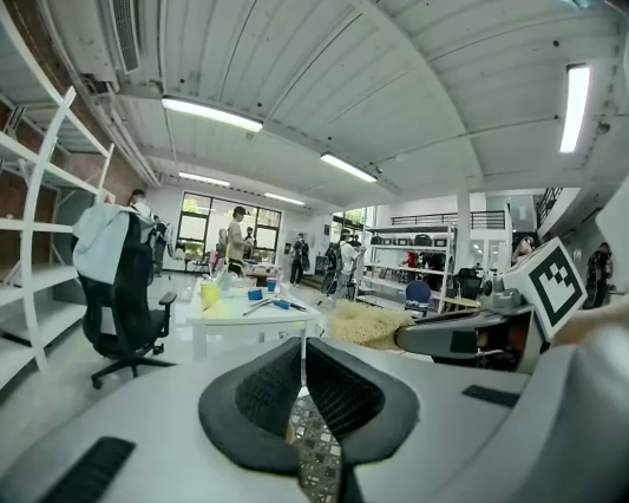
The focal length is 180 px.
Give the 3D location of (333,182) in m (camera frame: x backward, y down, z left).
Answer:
(-4.090, -1.655, -0.465)

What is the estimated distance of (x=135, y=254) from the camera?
631mm

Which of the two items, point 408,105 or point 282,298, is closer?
point 282,298

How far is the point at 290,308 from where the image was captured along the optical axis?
0.867 metres

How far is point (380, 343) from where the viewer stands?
0.549 ft

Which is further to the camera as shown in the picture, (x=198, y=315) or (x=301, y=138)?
(x=301, y=138)

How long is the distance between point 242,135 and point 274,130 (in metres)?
0.722

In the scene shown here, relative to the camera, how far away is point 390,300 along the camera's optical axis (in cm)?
378.6

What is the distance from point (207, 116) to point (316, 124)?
1.460m

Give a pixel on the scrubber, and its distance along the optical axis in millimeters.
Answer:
(364, 325), 170 millimeters

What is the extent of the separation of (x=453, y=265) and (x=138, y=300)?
13.686 feet

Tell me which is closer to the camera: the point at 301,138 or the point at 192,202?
the point at 301,138

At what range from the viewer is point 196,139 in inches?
99.06

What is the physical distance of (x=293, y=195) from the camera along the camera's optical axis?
4.789 m

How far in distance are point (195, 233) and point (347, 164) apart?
4.386m

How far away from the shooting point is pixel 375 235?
13.497 ft

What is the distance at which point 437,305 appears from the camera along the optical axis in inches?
106.83

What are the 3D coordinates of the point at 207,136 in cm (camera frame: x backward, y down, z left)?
(-245.2, -202.6, 184.5)
